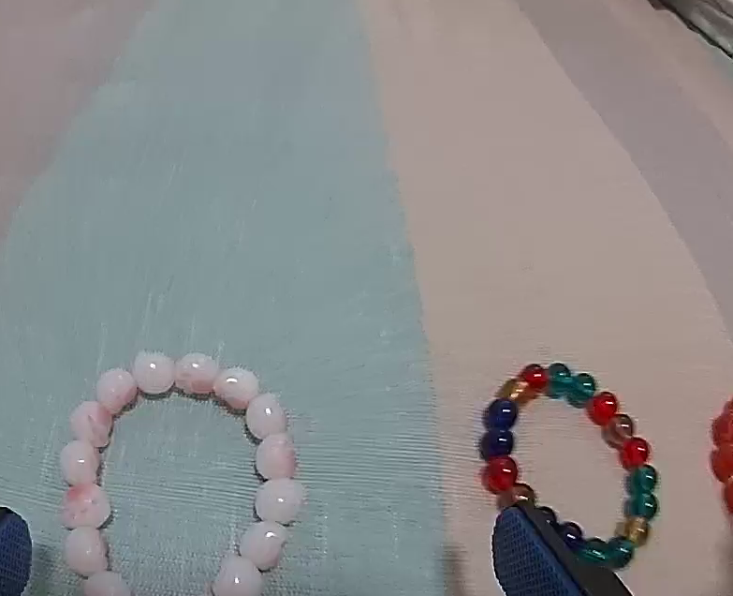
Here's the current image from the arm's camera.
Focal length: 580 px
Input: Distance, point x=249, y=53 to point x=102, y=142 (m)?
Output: Around 0.115 meters
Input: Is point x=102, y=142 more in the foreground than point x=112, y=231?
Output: No
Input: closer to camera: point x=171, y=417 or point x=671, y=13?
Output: Point x=171, y=417
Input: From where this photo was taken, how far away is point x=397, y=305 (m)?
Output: Around 0.190 meters
